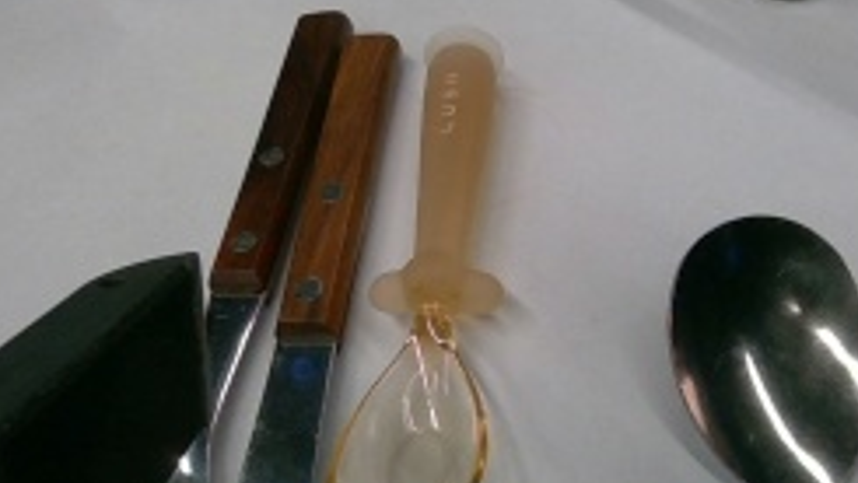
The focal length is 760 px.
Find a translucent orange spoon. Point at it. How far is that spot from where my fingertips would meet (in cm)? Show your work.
Where the fingertips would meet: at (535, 272), depth ≈ 11.2 cm
Translucent orange spoon: at (411, 446), depth ≈ 13.7 cm
Ahead = object depth - fingertip depth = 13.7 - 11.2 = 2.5 cm
Right of the fingertips ≈ -2.0 cm
Down from the fingertips ≈ 3.3 cm
Total distance = sqrt(ahead^2 + right^2 + down^2) = sqrt(2.5^2 + (-2.0)^2 + 3.3^2) = 4.6 cm
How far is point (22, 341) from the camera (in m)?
0.07
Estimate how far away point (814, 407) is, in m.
0.13
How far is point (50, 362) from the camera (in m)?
0.07
